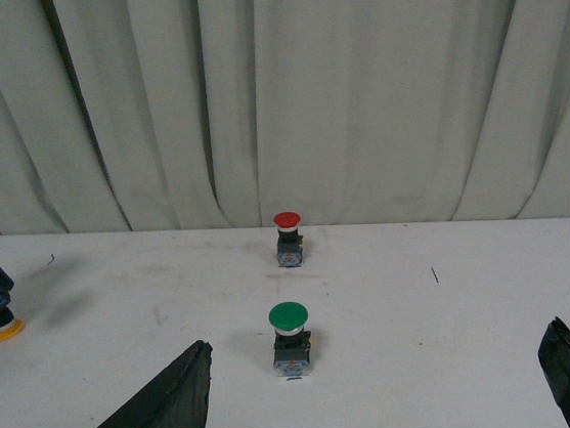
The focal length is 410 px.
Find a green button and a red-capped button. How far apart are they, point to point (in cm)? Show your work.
Green button: at (288, 316), depth ≈ 39.9 cm
Red-capped button: at (288, 219), depth ≈ 58.2 cm
Offset in the image plane ≈ 11.0 cm
Depth offset = 58.2 - 39.9 = 18.3 cm
Distance = √(offset in the image plane² + depth offset²) = √(11.0² + 18.3²) = 21.4 cm
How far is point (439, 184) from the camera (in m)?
0.673
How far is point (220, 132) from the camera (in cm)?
59.4
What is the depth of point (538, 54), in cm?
56.1
